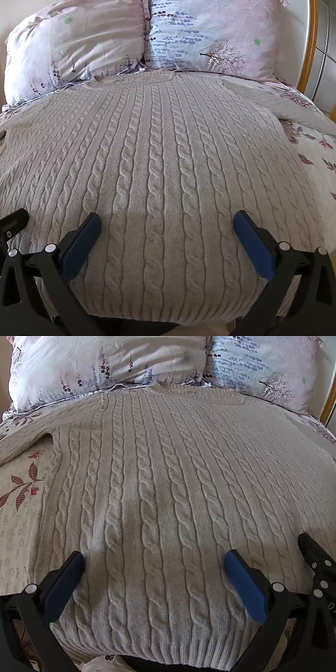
How much is the distance from the sweater at (156,498) to the surface at (209,386)? ~36.2 centimeters
Estimate the camera's range to the sweater at (156,498). ~13.5 centimeters
The surface at (209,386): more than 20 centimeters from the lens or not? Write 1 for yes and 0 for no. 1
Not the pixel distance, the real one: how far is the surface at (166,631) from the surface at (267,404)? ~53.9 centimeters
Pick the nearer of the surface at (225,577) and the surface at (267,404). the surface at (225,577)
Is the surface at (162,402) less than 10 centimeters from the camera? Write 1 for yes and 0 for no. 0
What's the 3D distance the surface at (266,493) to the surface at (162,402)? ~22.4 centimeters
